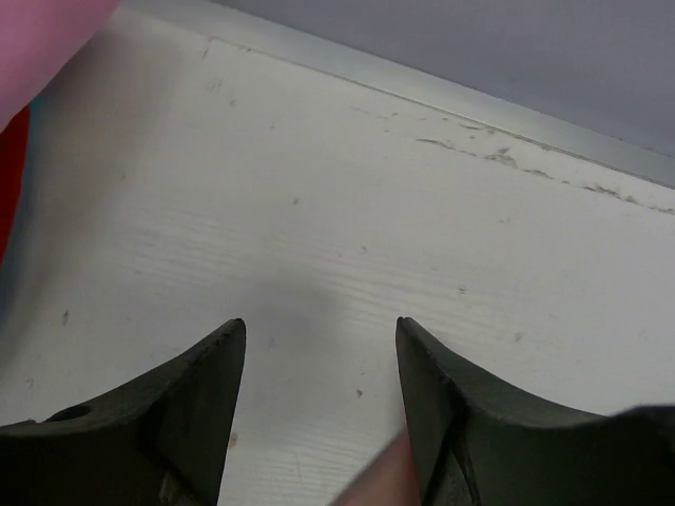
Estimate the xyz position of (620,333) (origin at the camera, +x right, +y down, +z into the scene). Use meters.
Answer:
(0.171, 0.048, 0.251)

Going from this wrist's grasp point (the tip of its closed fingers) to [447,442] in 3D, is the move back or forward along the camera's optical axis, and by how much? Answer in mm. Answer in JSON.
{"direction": "back", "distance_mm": 65}

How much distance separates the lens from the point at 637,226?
257 millimetres

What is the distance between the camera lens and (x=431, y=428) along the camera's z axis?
0.096 metres

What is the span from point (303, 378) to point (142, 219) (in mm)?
116

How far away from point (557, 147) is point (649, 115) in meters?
0.049

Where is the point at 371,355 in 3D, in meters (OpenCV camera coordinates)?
(0.015, 0.054, 0.224)

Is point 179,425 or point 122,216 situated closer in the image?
point 179,425

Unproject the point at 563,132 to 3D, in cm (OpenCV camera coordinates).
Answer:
(13.5, -7.6, 25.1)

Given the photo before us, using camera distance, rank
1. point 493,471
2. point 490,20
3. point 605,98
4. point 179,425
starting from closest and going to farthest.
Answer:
point 493,471, point 179,425, point 490,20, point 605,98

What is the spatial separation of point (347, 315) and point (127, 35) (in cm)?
18.6

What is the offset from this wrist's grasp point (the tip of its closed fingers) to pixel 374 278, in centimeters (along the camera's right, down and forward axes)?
(2.5, -1.2, 7.8)

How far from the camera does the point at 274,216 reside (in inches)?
8.61

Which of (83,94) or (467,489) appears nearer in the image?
(467,489)

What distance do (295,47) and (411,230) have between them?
12.1 centimetres

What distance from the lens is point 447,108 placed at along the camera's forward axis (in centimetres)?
24.0

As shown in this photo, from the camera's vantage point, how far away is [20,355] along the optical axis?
0.196 meters

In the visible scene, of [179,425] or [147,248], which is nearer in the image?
[179,425]

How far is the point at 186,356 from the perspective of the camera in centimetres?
10.6

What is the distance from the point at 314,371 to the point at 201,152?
0.130m

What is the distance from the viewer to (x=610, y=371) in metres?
0.249

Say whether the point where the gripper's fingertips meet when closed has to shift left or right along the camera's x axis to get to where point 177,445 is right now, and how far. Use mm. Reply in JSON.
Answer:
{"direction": "left", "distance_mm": 26}

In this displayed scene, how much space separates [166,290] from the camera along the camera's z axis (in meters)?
0.208

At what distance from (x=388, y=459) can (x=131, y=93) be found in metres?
0.237

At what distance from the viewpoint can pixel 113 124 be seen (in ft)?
0.680

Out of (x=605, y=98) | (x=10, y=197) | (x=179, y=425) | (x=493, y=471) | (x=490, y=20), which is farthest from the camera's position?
(x=605, y=98)

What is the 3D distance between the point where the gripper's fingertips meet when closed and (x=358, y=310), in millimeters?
78
